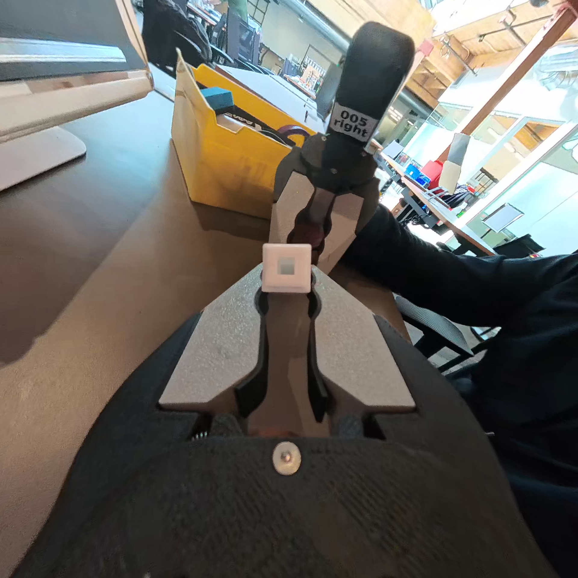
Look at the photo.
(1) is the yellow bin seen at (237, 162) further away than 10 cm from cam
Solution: yes
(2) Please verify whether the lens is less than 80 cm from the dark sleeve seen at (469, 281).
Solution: yes
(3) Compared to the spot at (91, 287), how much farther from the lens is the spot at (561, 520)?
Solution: 6.9 cm
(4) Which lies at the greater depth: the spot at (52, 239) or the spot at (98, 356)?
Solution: the spot at (52, 239)
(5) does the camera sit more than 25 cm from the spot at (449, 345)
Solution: yes
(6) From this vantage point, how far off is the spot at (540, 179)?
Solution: 379.2 cm
